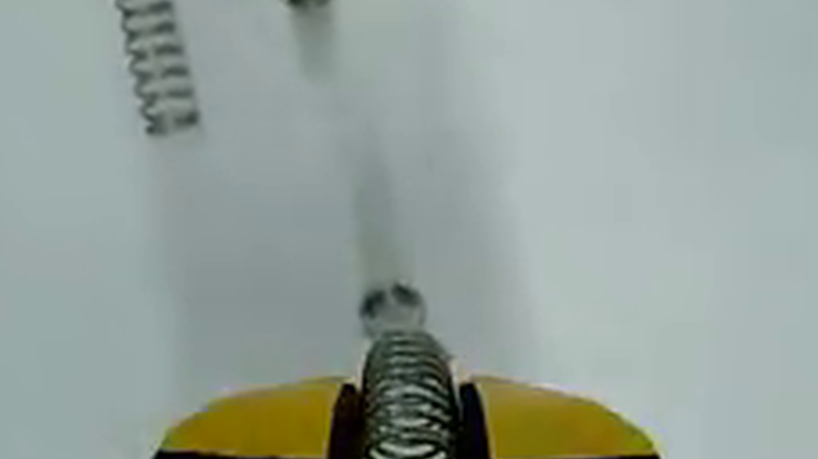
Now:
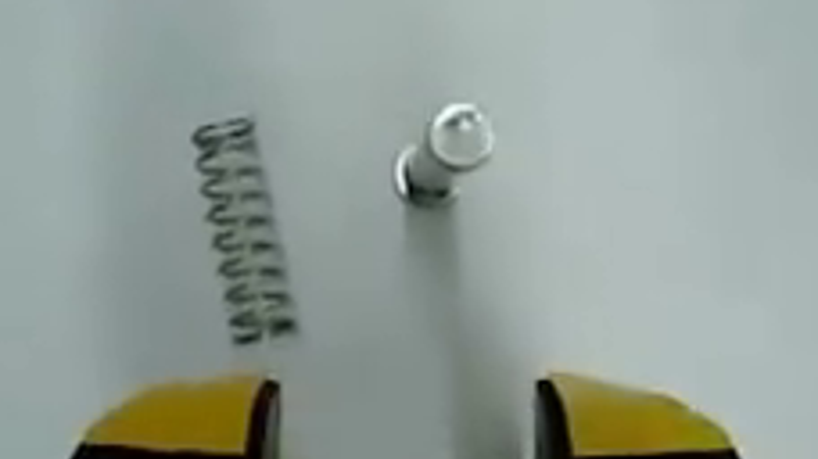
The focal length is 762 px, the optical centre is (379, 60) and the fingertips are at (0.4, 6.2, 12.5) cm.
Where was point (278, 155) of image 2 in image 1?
out of view
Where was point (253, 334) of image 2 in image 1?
[161, 126]
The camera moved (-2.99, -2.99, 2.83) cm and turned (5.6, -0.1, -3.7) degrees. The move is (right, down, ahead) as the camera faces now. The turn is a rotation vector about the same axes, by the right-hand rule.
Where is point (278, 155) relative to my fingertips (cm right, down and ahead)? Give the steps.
Match in image 1: out of view, so can't triangulate
Estimated depth ≈ 18.2 cm
Right of the camera = (x - centre x) × depth / focal length = (278 - 379) × 18.2 / 762 = -2.4 cm
Down from the camera = (y - centre y) × depth / focal length = (155 - 60) × 18.2 / 762 = 2.3 cm
Offset = (right, down, depth) - fingertips = (-2.4, 2.3, 18.2) - (0.4, 6.2, 12.5) = (-2.8, -3.9, 5.7) cm
Between the fingers? no
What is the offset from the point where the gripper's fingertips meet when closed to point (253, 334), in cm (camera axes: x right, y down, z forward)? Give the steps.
Match in image 1: (161, 126)
Lens distortion: too large to triangulate
Estimated depth ≈ 16.8 cm
Right of the camera ≈ -2.9 cm
Down from the camera ≈ 6.4 cm
Offset = (right, down, depth) - fingertips = (-2.9, 6.4, 16.8) - (0.4, 6.2, 12.5) = (-3.3, 0.2, 4.3) cm
Between the fingers? no
